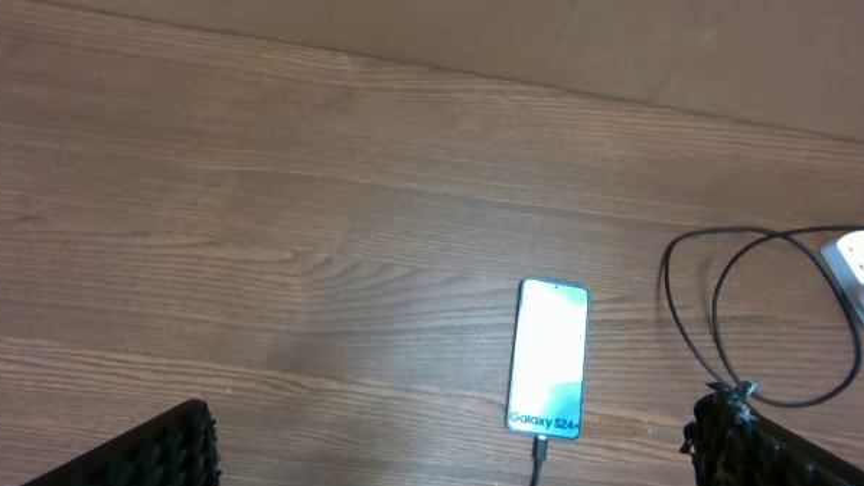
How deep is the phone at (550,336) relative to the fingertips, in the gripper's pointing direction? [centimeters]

33.6 cm from the fingertips.

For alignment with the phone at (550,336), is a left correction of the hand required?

no

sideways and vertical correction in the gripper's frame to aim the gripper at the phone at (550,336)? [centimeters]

It's 11.4 cm to the right and 21.5 cm down.

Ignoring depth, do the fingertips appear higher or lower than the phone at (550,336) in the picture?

The fingertips are lower in the picture.

